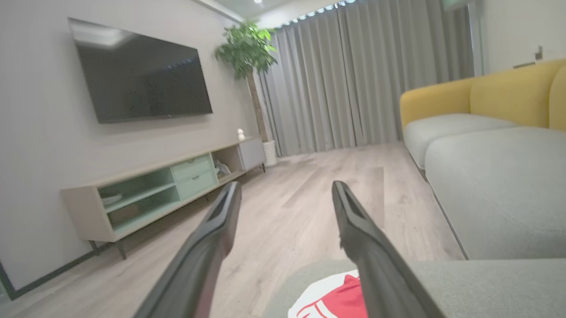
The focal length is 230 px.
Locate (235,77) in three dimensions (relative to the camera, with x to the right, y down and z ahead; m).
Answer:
(-0.656, -1.132, 3.270)

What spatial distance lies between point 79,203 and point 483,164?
6.678ft

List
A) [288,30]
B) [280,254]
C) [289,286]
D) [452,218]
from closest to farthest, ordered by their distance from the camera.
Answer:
[289,286], [452,218], [280,254], [288,30]

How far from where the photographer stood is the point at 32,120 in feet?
4.40

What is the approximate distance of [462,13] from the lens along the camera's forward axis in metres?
2.79

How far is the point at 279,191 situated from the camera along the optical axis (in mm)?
2150

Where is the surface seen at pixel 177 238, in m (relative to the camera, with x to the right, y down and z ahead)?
(-0.715, 0.540, 1.554)

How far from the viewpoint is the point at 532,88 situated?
1.25 meters

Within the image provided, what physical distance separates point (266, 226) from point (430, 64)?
3041 millimetres

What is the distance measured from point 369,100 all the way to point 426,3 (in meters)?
1.34

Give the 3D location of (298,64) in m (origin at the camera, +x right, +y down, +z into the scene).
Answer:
(0.242, -1.456, 3.636)

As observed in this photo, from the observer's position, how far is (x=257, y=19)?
3.65m

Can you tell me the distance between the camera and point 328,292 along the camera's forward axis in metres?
0.31

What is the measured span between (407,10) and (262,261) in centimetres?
351.0

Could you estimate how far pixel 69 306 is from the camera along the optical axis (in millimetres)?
1016

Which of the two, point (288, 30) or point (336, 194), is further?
point (288, 30)

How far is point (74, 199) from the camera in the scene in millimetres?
1386

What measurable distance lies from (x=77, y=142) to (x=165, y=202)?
2.353 ft

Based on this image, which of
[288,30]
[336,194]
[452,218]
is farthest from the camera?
[288,30]

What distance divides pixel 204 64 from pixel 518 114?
286.0 cm

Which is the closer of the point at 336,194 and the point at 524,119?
the point at 336,194

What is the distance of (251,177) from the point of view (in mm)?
2918

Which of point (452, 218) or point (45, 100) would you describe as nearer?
point (452, 218)
